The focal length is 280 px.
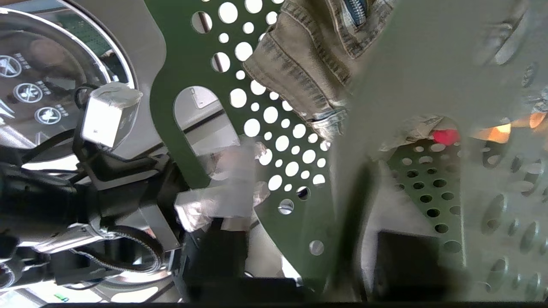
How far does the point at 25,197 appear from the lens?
7.70 inches

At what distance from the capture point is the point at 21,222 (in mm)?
195

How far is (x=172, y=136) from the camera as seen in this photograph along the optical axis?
0.796 ft
